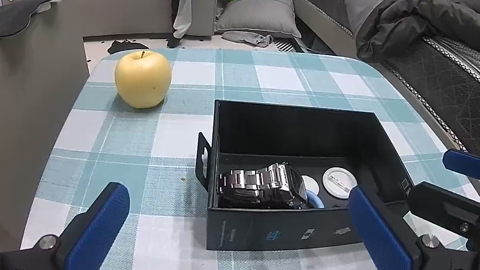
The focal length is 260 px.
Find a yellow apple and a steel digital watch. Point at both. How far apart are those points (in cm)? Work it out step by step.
Yellow apple: at (142, 79), depth ~ 28.8 cm
Steel digital watch: at (258, 185), depth ~ 20.5 cm
Difference across the image ~ 16.3 cm
Depth difference = 28.8 - 20.5 = 8.3 cm
Distance = sqrt(difference across the image**2 + depth difference**2) = sqrt(16.3**2 + 8.3**2) = 18.3 cm
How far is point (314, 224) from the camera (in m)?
0.170
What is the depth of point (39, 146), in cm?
28.6
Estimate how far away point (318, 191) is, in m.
0.253
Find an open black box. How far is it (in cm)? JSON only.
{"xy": [279, 233], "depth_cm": 17.6}
